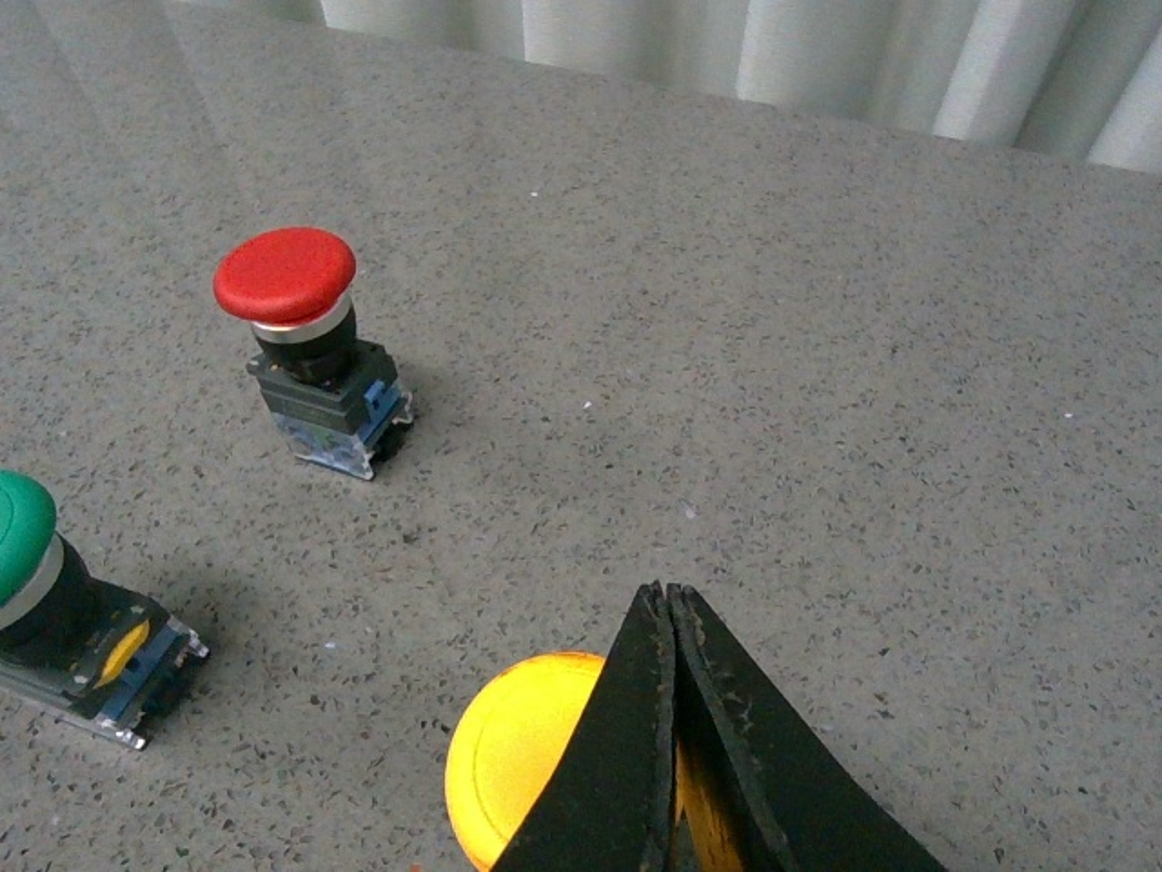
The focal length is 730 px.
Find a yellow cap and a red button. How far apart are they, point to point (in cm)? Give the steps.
Yellow cap: at (514, 731), depth ≈ 11.9 cm
Red button: at (284, 277), depth ≈ 19.7 cm
Offset across the image ≈ 11.7 cm
Depth offset = 19.7 − 11.9 = 7.8 cm
Distance = √(offset across the image² + depth offset²) = √(11.7² + 7.8²) = 14.1 cm
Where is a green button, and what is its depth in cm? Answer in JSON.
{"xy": [26, 504], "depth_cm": 15.1}
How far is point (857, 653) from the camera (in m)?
0.208
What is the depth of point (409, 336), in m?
0.298
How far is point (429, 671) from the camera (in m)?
0.206
